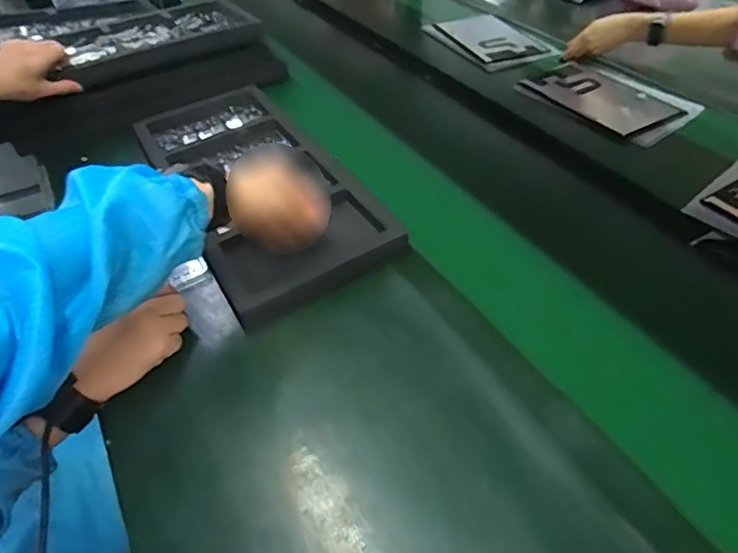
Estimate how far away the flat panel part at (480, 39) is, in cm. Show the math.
Opposite edges: (422, 26), (552, 54)
Physical span ≈ 29.7 cm
Span in the image = √((552 - 422)² + (54 - 26)²) = 133 px
Focal length ≈ 510 px
Depth = focal length × physical span / span in the image = 510 × 29.7 / 133 = 113.9 cm
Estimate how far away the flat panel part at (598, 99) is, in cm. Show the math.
Opposite edges: (515, 85), (704, 109)
Physical span ≈ 34.5 cm
Span in the image = √((704 - 515)² + (109 - 85)²) = 191 px
Depth = focal length × physical span / span in the image = 510 × 34.5 / 191 = 92.1 cm
